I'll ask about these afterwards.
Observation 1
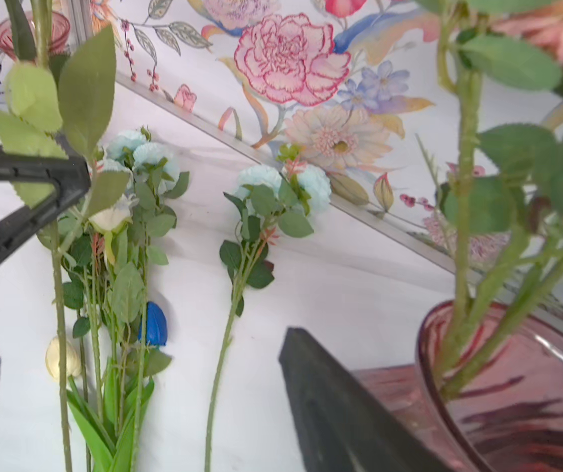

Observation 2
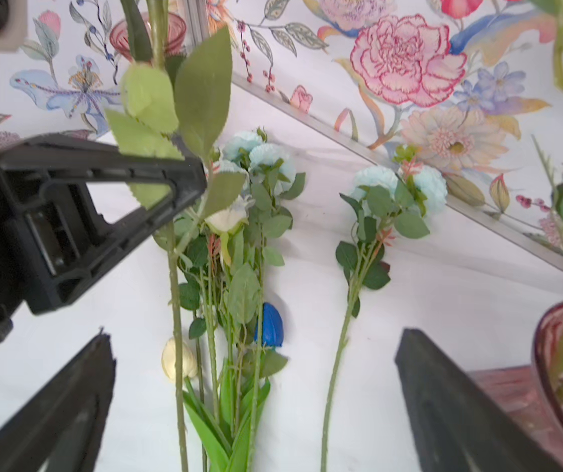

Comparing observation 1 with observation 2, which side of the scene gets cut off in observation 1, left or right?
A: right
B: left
B: left
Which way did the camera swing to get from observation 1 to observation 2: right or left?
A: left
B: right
A: left
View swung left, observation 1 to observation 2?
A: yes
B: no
A: yes
